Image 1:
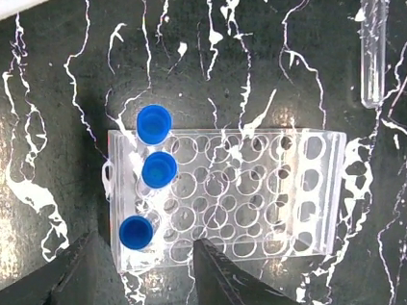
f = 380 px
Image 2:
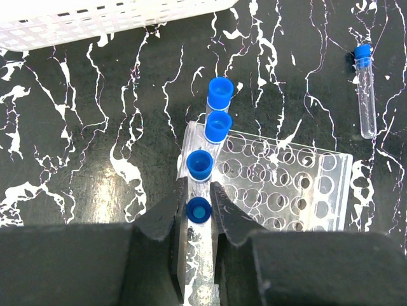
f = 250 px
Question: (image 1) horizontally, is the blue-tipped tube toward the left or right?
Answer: Left

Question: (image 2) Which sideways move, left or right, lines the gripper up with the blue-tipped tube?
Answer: Right

